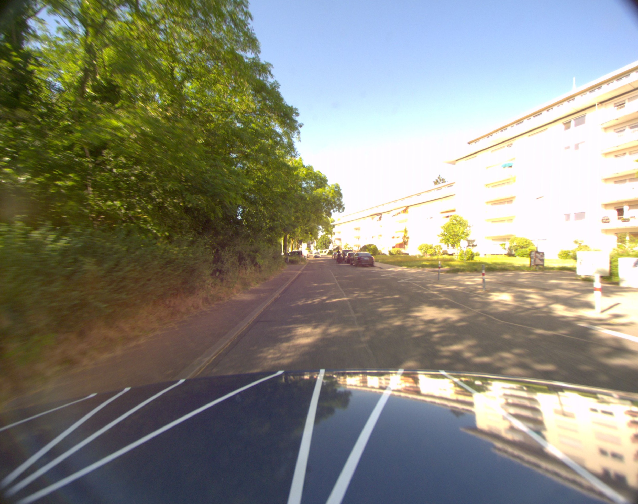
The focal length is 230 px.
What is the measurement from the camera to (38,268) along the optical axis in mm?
2945

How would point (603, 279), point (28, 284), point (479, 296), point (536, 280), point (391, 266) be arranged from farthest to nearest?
point (391, 266)
point (536, 280)
point (603, 279)
point (479, 296)
point (28, 284)

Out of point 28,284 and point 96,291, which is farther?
point 96,291

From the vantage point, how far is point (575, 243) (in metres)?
25.3

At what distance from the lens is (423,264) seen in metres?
24.7

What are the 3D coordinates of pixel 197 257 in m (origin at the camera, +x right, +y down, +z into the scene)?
(-3.32, 0.15, 6.46)

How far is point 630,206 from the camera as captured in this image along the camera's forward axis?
2334 centimetres

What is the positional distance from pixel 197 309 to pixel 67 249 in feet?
9.75

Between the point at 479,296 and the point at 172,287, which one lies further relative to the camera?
the point at 479,296

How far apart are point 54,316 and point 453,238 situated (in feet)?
110

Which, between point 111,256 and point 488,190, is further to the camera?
point 488,190

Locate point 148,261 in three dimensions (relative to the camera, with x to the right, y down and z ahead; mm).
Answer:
(-3451, 200, 4788)

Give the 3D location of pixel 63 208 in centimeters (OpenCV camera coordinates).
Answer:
(-436, -74, 406)

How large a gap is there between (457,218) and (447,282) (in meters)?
31.7

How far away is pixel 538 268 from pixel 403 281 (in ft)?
28.5

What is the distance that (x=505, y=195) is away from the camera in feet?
106

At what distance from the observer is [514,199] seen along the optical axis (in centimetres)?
3280

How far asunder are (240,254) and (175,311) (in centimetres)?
550

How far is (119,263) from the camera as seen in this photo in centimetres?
406

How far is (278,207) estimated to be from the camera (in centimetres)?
1071

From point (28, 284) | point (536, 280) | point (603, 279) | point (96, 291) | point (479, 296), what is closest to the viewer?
point (28, 284)

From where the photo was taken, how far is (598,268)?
946cm

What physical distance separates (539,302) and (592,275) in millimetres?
4700
